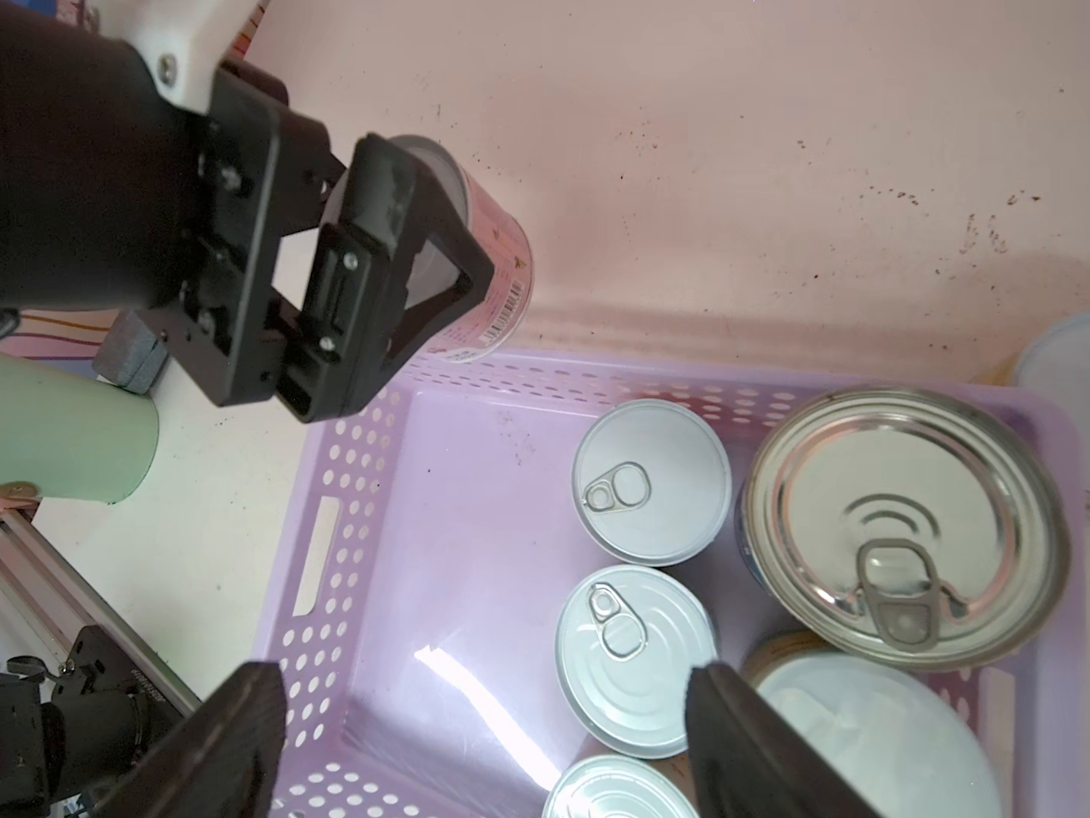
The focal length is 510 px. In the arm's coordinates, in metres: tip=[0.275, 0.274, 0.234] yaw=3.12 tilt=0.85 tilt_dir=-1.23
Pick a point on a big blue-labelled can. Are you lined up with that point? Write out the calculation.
Big blue-labelled can: pixel (909, 524)
Spot straight below the gripper: (625, 625)
Offset right in the image ≈ 0.103 m
Offset up in the image ≈ 0.036 m
Image right, in the arm's axes = (cos(yaw), sin(yaw)) = (cos(3.12), sin(3.12)) = (-1.000, 0.022)
Image up, in the arm's axes = (-sin(yaw), cos(yaw)) = (-0.022, -1.000)
Move = offset right × image right + offset up × image up = 0.103 × (-1.000, 0.022) + 0.036 × (-0.022, -1.000) = (-0.104, -0.034) m
Target = tip + move = (0.275, 0.274) + (-0.104, -0.034) = (0.171, 0.240) m
Distance to move = √((-0.104)² + (-0.034)²) = 0.109 m
Lined up (within 0.02 m)? 0.109 ≥ 0.02, so no
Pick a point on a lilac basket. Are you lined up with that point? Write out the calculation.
Lilac basket: pixel (476, 500)
Spot straight below the gripper: (625, 625)
Offset right in the image ≈ -0.103 m
Offset up in the image ≈ 0.067 m
Image right, in the arm's axes = (cos(yaw), sin(yaw)) = (cos(3.12), sin(3.12)) = (-1.000, 0.022)
Image up, in the arm's axes = (-sin(yaw), cos(yaw)) = (-0.022, -1.000)
Move = offset right × image right + offset up × image up = -0.103 × (-1.000, 0.022) + 0.067 × (-0.022, -1.000) = (0.102, -0.069) m
Target = tip + move = (0.275, 0.274) + (0.102, -0.069) = (0.377, 0.205) m
Distance to move = √(0.102² + (-0.069)²) = 0.123 m
Lined up (within 0.02 m)? 0.123 ≥ 0.02, so no
